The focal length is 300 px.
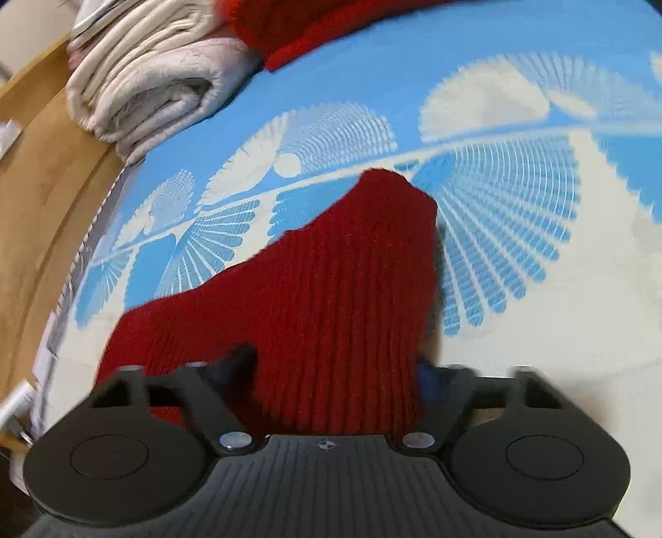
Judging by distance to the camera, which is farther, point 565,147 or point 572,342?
point 565,147

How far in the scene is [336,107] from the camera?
13.77 inches

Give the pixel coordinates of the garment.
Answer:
[343,289]

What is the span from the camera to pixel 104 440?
0.154ft

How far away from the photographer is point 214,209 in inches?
14.67

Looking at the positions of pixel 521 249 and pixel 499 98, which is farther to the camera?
pixel 499 98

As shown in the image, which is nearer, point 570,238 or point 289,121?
point 570,238

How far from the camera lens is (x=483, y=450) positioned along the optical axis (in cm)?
4.9

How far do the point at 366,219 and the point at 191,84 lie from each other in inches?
26.76

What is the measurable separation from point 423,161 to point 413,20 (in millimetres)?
413

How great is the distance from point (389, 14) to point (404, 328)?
2.139 feet

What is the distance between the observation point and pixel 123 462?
4.2 centimetres

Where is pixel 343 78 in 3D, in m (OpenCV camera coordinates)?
(0.029, -0.289, 0.388)

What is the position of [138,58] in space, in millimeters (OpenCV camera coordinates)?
(-466, -546, 531)

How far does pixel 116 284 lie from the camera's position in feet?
1.498

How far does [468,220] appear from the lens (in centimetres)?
19.1

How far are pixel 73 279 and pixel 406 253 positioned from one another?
0.894 metres

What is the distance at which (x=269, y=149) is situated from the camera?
0.376m
